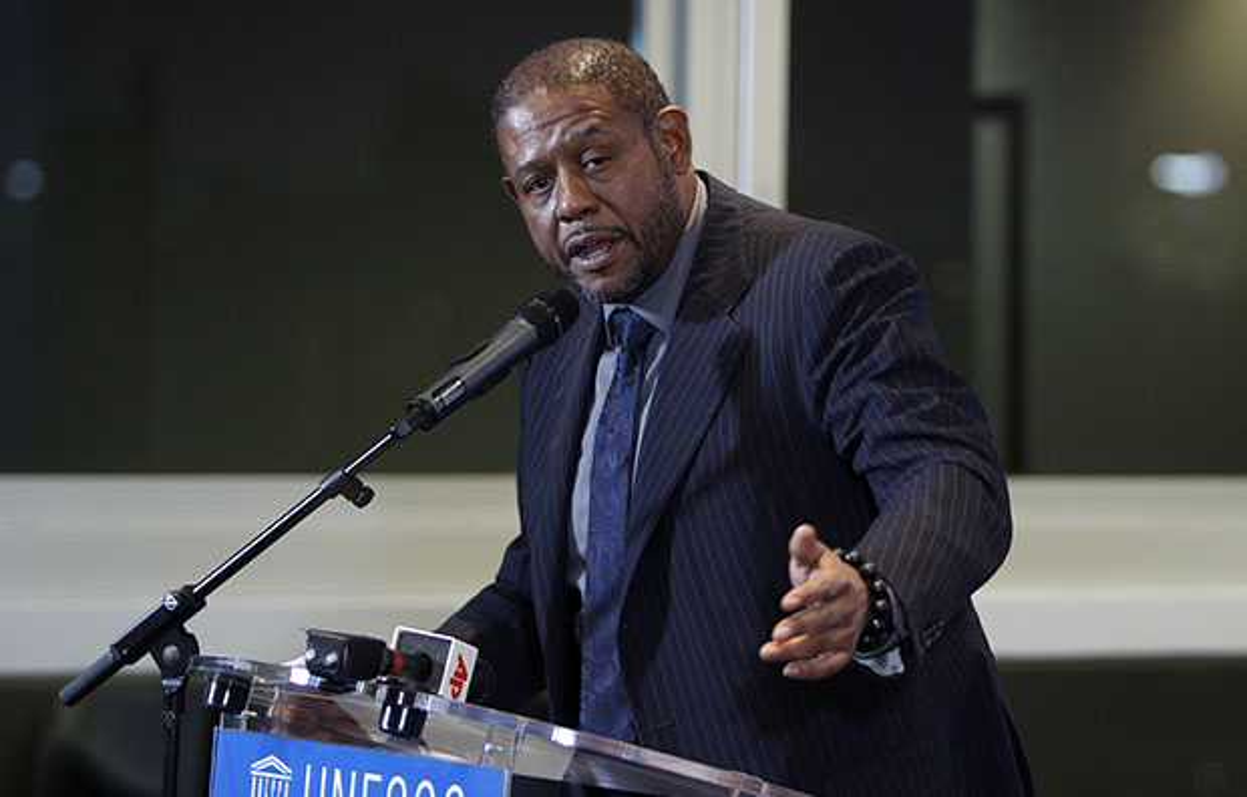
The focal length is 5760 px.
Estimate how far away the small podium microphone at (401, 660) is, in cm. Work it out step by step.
Opposite edges: (298, 659), (480, 677)
Actual size across the view ≈ 16.1 cm
Size in the image = √((480 − 298)² + (677 − 659)²) = 183 px
Depth = focal length × actual size / size in the image = 5760 × 16.1 / 183 = 506.8 cm
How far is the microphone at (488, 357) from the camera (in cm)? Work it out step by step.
Opposite edges: (398, 437), (575, 295)
Actual size across the view ≈ 20.4 cm
Size in the image = √((575 − 398)² + (437 − 295)²) = 227 px
Depth = focal length × actual size / size in the image = 5760 × 20.4 / 227 = 517.6 cm
